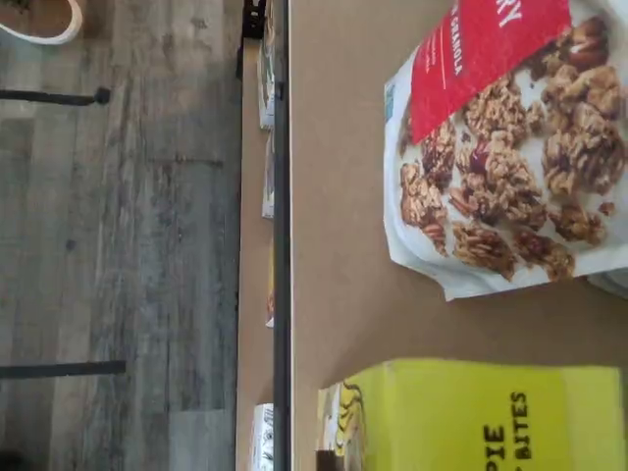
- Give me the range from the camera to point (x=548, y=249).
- About 205 millimetres
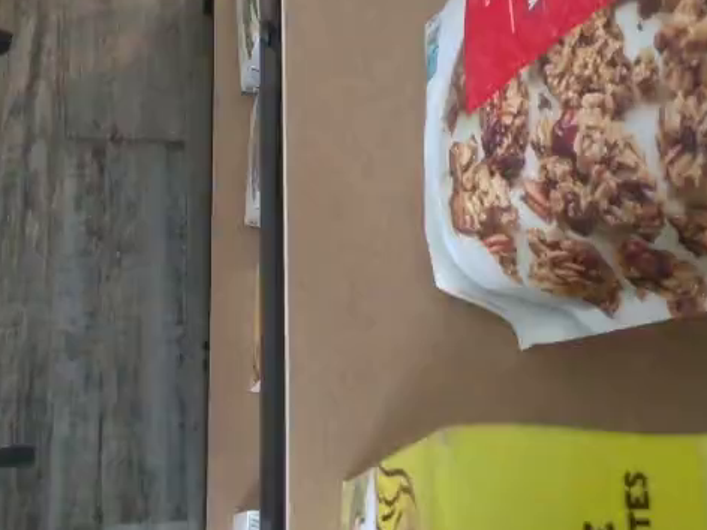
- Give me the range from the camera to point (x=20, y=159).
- About 1018 millimetres
